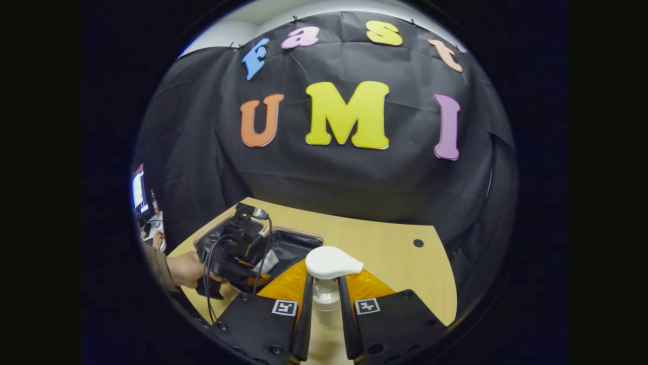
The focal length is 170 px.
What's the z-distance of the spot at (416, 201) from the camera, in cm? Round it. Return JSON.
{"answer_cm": 68}
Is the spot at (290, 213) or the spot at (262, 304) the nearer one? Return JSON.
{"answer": "spot at (262, 304)"}
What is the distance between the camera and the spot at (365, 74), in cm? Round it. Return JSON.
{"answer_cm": 50}
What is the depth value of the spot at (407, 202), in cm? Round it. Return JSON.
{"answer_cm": 69}
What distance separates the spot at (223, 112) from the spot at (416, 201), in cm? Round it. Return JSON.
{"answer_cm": 124}
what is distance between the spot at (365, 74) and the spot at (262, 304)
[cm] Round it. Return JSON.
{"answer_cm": 82}
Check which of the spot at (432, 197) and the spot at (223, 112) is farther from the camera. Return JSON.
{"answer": "spot at (223, 112)"}
